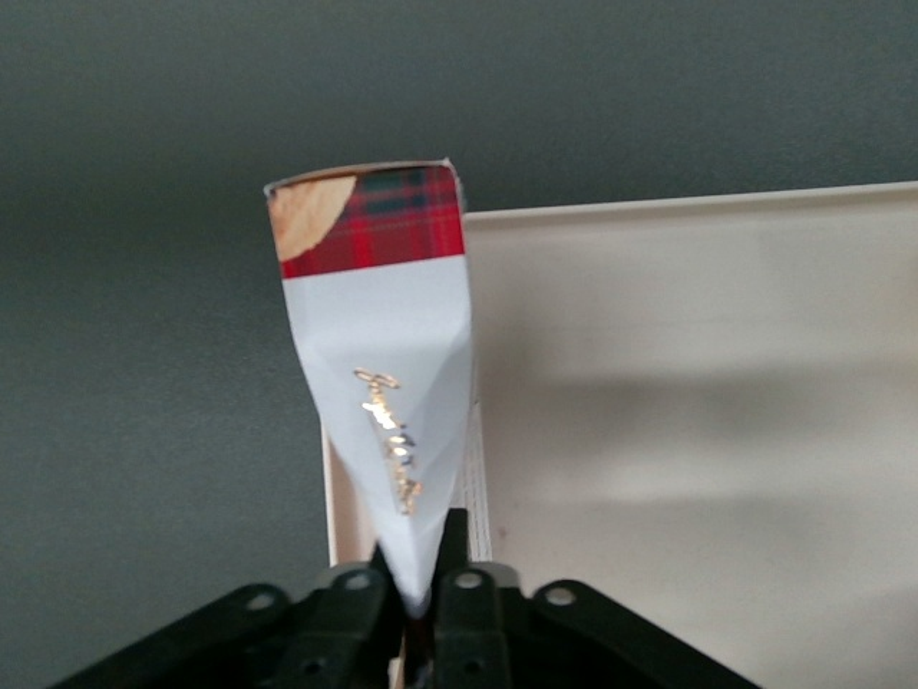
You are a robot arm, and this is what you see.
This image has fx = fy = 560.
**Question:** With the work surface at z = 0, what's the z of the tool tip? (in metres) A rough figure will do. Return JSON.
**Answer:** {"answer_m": 0.07}

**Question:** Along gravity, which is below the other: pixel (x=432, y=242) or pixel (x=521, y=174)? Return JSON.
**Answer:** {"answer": "pixel (x=521, y=174)"}

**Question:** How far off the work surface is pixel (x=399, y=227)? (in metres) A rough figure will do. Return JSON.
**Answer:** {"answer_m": 0.11}

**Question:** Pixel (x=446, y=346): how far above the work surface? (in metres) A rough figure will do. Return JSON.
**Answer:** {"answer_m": 0.11}

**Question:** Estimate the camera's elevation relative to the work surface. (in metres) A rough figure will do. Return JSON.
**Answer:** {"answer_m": 0.23}

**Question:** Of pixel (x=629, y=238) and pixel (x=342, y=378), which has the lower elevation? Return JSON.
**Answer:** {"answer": "pixel (x=629, y=238)"}

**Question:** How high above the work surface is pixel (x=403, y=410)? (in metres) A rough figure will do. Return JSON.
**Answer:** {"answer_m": 0.11}

